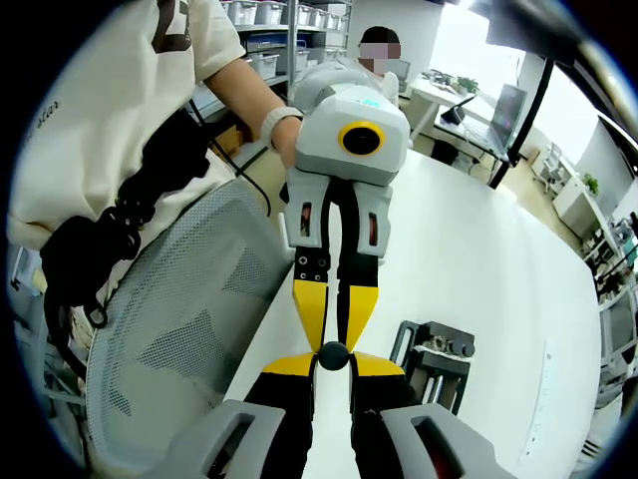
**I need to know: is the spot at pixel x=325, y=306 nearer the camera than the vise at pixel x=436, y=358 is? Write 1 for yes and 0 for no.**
1

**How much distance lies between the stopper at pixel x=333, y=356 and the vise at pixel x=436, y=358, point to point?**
approximately 18.2 cm

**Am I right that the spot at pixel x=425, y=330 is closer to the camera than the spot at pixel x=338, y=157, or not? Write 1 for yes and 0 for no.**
0

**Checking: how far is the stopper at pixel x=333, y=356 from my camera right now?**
approximately 11.7 cm

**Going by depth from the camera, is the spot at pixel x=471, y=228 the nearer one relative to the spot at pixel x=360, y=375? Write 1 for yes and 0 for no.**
0

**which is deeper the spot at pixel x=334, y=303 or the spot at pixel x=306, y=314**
the spot at pixel x=334, y=303

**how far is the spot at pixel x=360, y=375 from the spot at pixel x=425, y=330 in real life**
approximately 21.1 cm

